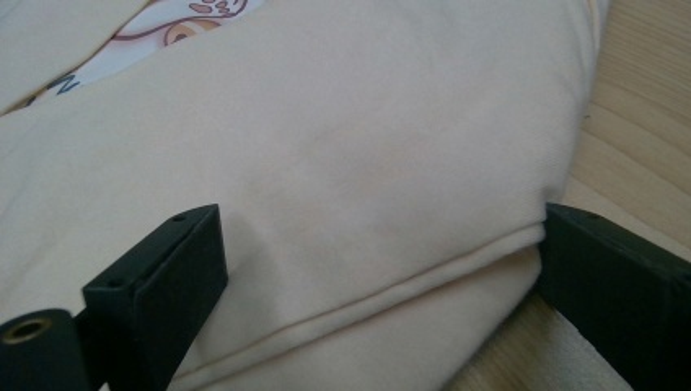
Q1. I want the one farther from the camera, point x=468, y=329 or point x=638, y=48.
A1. point x=638, y=48

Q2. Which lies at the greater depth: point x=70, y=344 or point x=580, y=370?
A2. point x=580, y=370

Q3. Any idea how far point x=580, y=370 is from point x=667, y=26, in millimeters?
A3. 145 mm

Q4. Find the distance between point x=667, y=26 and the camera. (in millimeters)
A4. 145 mm

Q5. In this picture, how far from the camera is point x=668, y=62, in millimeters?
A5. 136 mm

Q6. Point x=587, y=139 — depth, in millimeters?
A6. 109 mm

